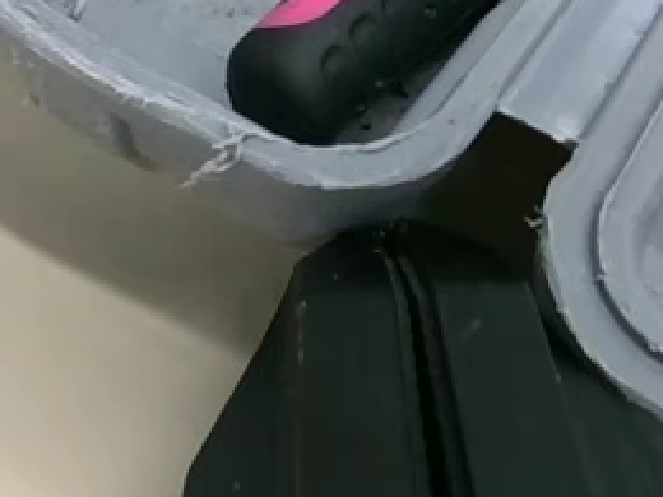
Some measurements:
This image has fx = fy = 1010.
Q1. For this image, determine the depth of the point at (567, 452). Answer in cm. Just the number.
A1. 6.2

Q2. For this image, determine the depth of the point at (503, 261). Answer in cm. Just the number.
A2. 8.0

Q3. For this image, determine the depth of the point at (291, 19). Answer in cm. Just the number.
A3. 8.4

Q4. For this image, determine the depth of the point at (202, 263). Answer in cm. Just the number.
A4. 9.6

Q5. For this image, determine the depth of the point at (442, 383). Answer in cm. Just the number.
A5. 6.7

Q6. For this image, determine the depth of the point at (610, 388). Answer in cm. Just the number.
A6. 7.2

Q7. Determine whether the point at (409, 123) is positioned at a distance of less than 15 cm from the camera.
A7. Yep

